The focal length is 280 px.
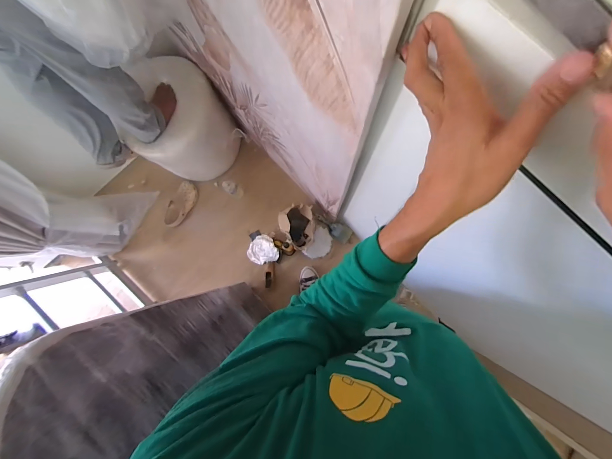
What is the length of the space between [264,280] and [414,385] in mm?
1209

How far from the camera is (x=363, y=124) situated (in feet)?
1.446

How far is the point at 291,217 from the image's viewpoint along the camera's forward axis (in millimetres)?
1423

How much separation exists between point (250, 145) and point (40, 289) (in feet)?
3.780

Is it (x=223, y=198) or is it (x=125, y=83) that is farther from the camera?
(x=223, y=198)

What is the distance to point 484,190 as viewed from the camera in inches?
9.17

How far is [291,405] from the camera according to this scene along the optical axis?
0.756ft

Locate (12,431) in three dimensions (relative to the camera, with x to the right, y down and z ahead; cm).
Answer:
(-31.3, 21.6, 29.6)

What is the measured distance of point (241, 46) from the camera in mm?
612

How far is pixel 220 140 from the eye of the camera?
133.4 cm

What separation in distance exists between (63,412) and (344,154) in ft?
2.013

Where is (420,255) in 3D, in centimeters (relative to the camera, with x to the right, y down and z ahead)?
(56.6, 12.9, 136.9)

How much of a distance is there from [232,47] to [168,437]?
0.759 m

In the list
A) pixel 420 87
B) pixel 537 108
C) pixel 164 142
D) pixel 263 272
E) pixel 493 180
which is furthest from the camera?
pixel 263 272

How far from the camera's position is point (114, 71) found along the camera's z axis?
2.748ft

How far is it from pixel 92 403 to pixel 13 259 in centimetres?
168.6

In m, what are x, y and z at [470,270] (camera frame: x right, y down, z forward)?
(0.705, 0.174, 1.187)

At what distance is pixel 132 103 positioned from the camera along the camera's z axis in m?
0.948

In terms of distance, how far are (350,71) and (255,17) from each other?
22.3cm

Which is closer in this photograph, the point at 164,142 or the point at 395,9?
the point at 395,9

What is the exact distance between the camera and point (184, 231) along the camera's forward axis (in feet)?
5.064

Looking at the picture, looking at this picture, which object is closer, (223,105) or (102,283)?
(223,105)

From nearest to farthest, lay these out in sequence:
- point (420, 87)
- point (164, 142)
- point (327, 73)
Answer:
point (420, 87) < point (327, 73) < point (164, 142)
